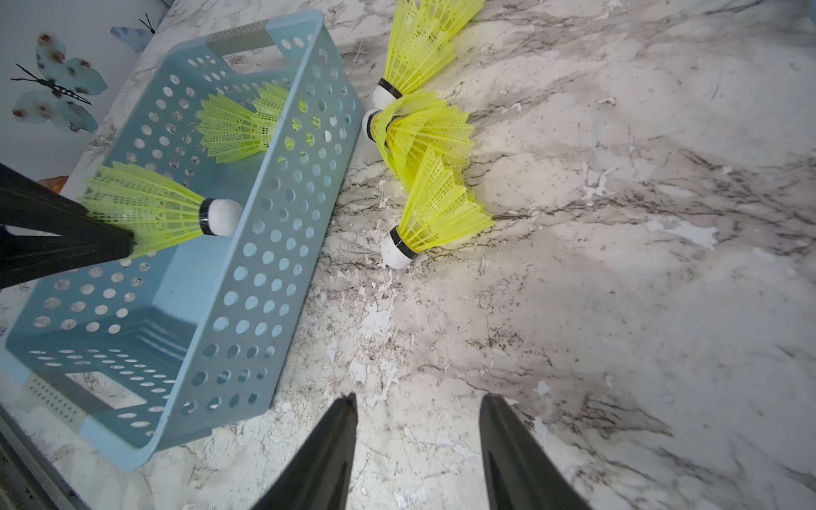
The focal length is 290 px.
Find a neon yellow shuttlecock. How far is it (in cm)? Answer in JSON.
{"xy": [137, 200], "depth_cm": 17.1}
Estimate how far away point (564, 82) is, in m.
0.223
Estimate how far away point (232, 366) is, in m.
0.176
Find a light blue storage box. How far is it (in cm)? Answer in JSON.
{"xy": [179, 321], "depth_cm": 27.7}
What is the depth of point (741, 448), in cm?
13.3
